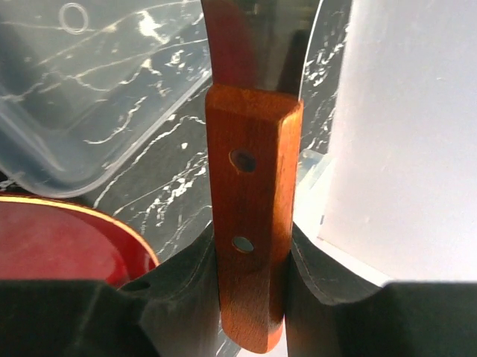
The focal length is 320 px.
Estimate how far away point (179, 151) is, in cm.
22.0
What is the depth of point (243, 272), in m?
0.10
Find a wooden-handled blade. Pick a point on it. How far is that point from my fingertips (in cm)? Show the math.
Where the fingertips would meet: at (239, 220), depth ≈ 14.9 cm
Wooden-handled blade: at (253, 115), depth ≈ 7.7 cm
Forward = object depth - fingertip depth = 7.7 - 14.9 = -7.2 cm
Right of the fingertips ≈ 0.7 cm
Down from the fingertips ≈ -3.3 cm
Straight-line distance = sqrt(forward^2 + right^2 + down^2) = sqrt((-7.2)^2 + 0.7^2 + (-3.3)^2) = 8.0 cm
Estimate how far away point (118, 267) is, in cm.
21.2
